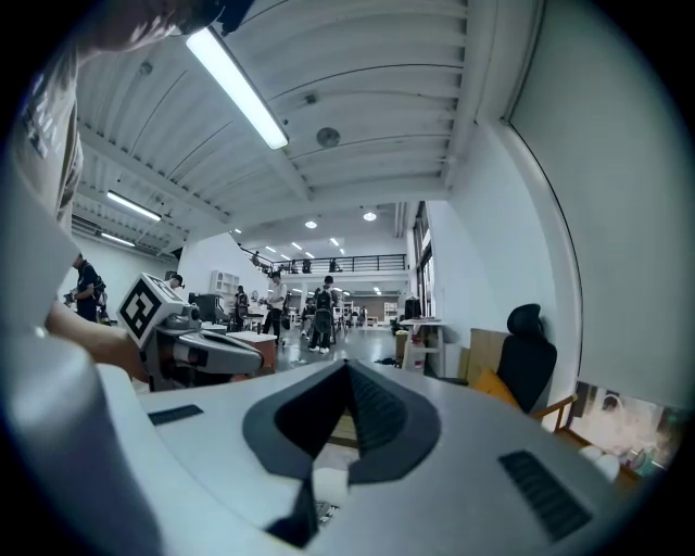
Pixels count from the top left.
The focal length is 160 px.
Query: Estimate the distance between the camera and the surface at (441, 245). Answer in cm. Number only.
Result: 246
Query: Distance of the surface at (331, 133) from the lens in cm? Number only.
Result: 107
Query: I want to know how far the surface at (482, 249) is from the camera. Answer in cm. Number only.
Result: 123
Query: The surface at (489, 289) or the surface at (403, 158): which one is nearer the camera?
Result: surface at (489, 289)
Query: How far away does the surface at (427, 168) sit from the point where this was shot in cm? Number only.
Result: 179
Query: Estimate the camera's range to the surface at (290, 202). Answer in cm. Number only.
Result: 238
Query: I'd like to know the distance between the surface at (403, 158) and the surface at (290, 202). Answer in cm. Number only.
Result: 176
